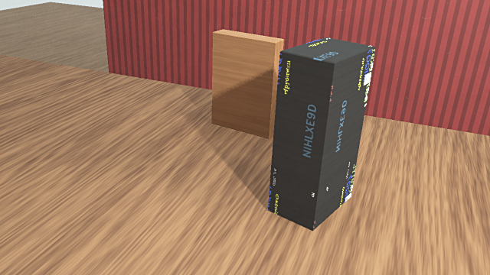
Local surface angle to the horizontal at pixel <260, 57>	90 degrees
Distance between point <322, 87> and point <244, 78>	20.8 cm
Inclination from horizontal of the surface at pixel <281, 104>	90 degrees
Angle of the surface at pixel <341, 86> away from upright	0 degrees
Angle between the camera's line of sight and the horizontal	25 degrees
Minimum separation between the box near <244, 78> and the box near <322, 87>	10.2 cm
